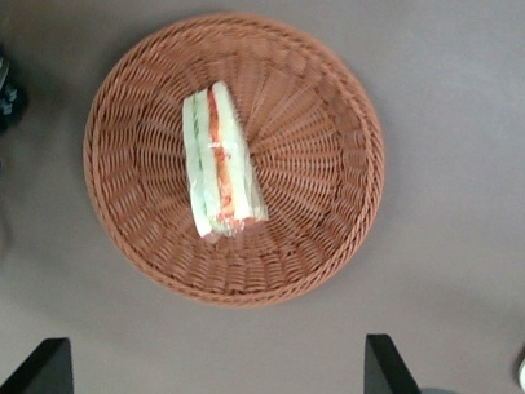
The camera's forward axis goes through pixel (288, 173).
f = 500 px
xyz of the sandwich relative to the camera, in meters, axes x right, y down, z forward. [-0.058, -0.011, 0.442]
